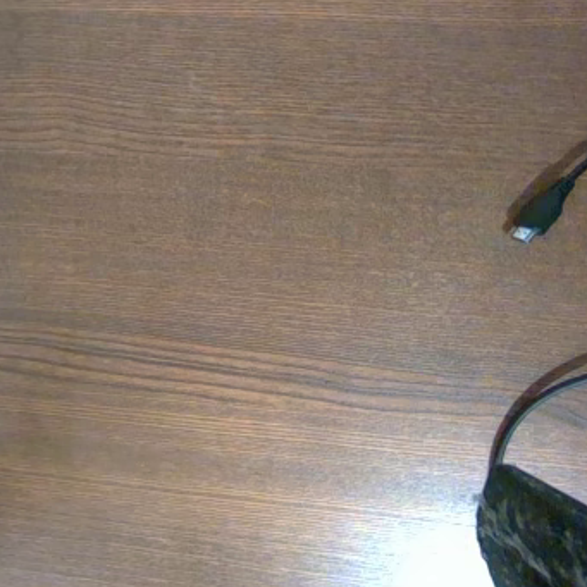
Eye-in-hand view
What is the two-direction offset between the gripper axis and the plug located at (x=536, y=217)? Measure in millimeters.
219 mm to the right; 44 mm down.
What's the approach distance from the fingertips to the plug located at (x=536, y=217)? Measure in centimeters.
29.3 cm.
